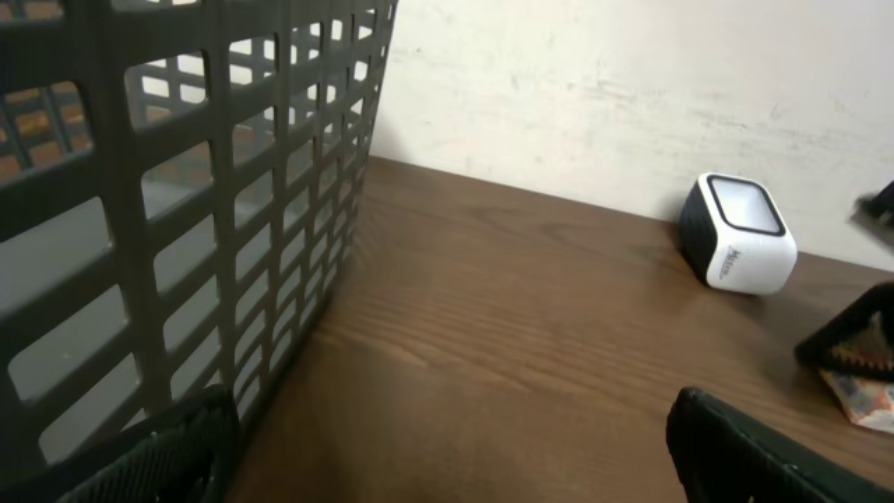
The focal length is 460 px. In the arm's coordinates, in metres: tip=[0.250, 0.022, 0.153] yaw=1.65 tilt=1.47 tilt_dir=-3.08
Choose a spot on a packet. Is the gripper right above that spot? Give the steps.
Packet: at (859, 396)
Going straight down, the gripper lands: below the picture
Offset right in the picture ≈ 0.346 m
Offset up in the picture ≈ 0.174 m
Picture right, in the arm's axes = (cos(yaw), sin(yaw)) = (cos(1.65), sin(1.65)) = (-0.079, 0.997)
Picture up, in the arm's axes = (-sin(yaw), cos(yaw)) = (-0.997, -0.079)
Move = offset right × picture right + offset up × picture up = 0.346 × (-0.079, 0.997) + 0.174 × (-0.997, -0.079) = (-0.201, 0.331) m
Target = tip + move = (0.250, 0.022) + (-0.201, 0.331) = (0.049, 0.353) m
Distance to move = √((-0.201)² + 0.331²) = 0.387 m
Lined up (within 0.02 m)? 0.387 ≥ 0.02, so no
